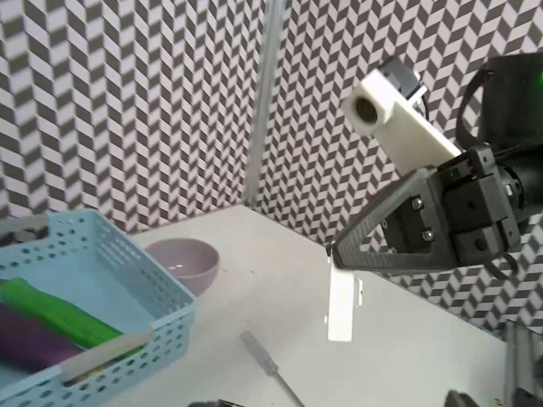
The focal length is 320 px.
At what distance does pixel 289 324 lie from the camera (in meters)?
0.50

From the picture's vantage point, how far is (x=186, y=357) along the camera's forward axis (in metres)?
0.42

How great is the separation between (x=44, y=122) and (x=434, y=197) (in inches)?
22.27

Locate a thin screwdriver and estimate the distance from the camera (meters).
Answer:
(274, 372), 0.414 meters

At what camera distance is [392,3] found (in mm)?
645

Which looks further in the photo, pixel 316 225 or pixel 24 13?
pixel 316 225

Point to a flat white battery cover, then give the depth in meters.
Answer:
[343, 309], 0.190 meters

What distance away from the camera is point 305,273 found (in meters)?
0.64

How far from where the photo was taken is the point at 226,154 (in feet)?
2.85

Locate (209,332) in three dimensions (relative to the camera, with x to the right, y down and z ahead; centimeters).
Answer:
(-8.6, 17.7, 46.1)

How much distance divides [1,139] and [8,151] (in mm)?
18

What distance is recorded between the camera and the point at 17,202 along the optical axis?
1.725 ft

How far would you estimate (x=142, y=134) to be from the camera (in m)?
0.66

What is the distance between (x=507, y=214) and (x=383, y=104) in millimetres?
103

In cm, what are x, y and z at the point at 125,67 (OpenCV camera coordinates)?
(-24.8, -21.8, 59.5)

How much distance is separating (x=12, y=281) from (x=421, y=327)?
0.64 metres

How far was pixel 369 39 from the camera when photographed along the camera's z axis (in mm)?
685

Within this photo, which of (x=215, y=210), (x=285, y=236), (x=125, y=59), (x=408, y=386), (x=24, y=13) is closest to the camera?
(x=408, y=386)

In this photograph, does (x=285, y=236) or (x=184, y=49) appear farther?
(x=285, y=236)
